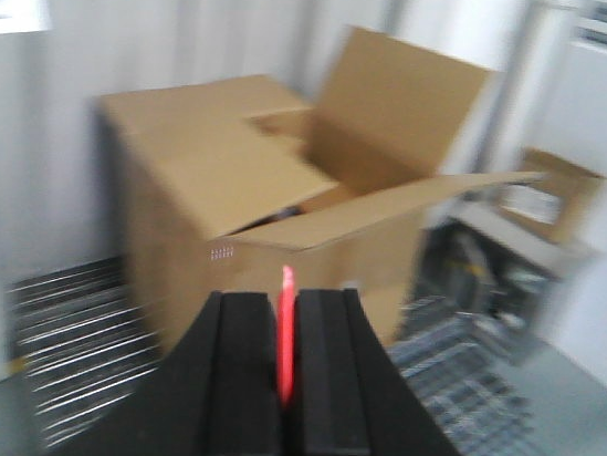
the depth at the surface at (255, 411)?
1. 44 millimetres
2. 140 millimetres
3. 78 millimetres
3
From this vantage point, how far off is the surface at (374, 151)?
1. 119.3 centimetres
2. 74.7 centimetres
1
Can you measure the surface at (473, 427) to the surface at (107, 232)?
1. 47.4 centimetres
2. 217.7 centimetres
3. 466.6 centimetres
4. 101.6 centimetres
4
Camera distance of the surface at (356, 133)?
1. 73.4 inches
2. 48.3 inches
2
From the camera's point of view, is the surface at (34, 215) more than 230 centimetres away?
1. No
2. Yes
1
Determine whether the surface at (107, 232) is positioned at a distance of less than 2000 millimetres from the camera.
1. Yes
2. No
1
